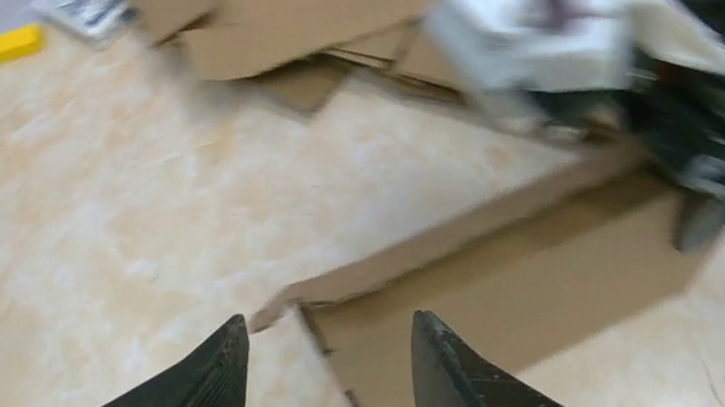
> Looking at this photo, what's the depth of the plain brown corrugated paper box @ (x=539, y=269)?
23.0 centimetres.
> Is the plain brown corrugated paper box @ (x=539, y=269) right of the gripper or left of it?
Right.
